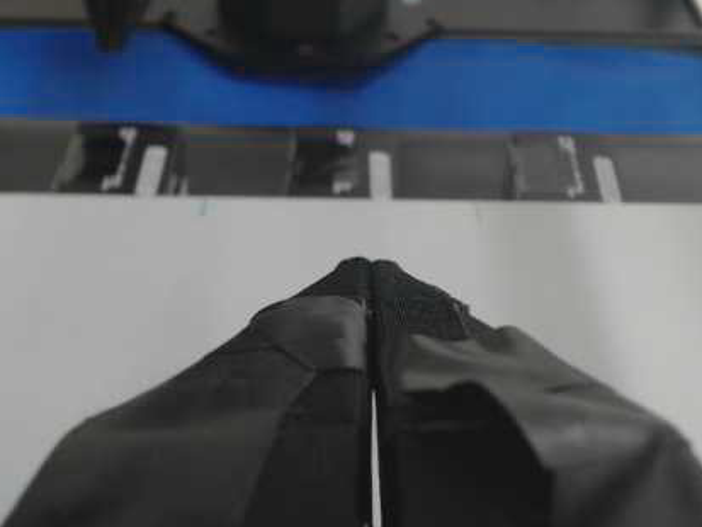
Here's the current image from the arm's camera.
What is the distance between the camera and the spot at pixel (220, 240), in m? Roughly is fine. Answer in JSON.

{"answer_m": 0.35}

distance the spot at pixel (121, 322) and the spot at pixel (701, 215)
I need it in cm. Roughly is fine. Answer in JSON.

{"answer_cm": 20}

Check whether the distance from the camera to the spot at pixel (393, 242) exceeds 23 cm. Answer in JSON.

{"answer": true}

